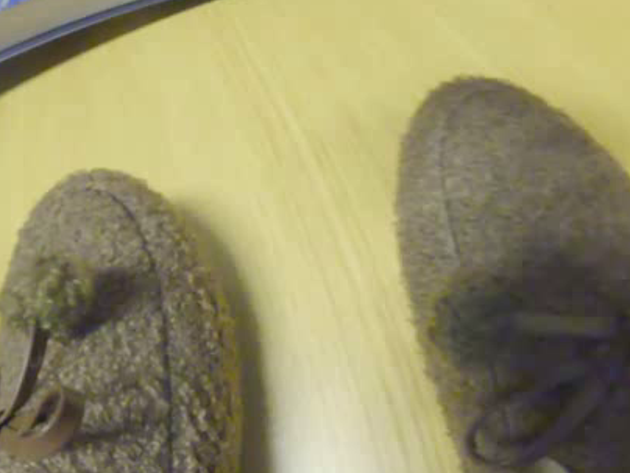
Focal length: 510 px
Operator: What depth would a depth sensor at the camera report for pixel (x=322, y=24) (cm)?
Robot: 26.4 cm
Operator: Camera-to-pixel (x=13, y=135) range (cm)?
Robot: 27.1 cm
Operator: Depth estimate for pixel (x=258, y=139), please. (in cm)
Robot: 22.8 cm
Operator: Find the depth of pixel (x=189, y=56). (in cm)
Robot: 26.9 cm
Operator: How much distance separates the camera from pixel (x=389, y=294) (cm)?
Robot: 18.2 cm
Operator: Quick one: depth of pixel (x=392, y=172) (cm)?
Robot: 20.8 cm
